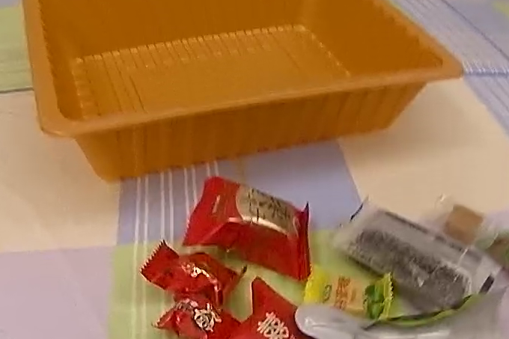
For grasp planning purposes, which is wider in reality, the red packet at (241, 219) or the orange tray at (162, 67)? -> the orange tray
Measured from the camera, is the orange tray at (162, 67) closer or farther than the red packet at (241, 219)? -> farther
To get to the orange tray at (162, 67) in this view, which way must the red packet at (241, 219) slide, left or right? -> left
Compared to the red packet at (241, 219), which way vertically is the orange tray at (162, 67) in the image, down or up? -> up
